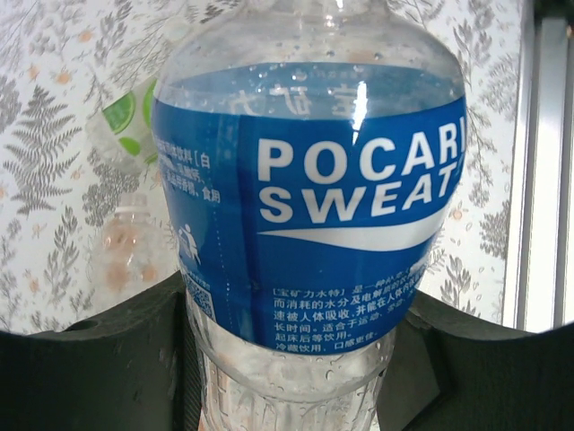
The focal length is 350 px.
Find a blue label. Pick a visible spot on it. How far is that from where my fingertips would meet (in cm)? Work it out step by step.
Where the fingertips would meet: pixel (286, 260), depth ≈ 14.9 cm
Blue label: pixel (308, 220), depth ≈ 5.2 cm
Forward = object depth - fingertip depth = 5.2 - 14.9 = -9.7 cm
Right of the fingertips ≈ 0.2 cm
Down from the fingertips ≈ -1.8 cm
Straight-line distance = sqrt(forward^2 + right^2 + down^2) = sqrt((-9.7)^2 + 0.2^2 + (-1.8)^2) = 9.9 cm
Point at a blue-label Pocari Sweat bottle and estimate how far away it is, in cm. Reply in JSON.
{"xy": [309, 121], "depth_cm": 4.7}
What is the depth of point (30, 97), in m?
0.421
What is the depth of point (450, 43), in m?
0.352
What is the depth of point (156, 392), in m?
0.083
